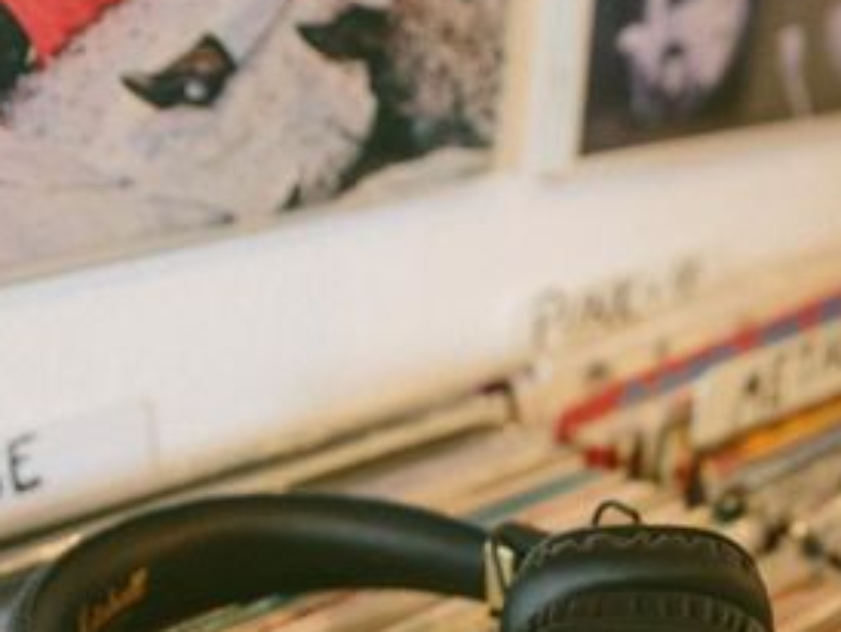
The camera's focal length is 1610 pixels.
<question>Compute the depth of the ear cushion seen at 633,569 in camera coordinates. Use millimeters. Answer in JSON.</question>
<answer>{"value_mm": 347}</answer>
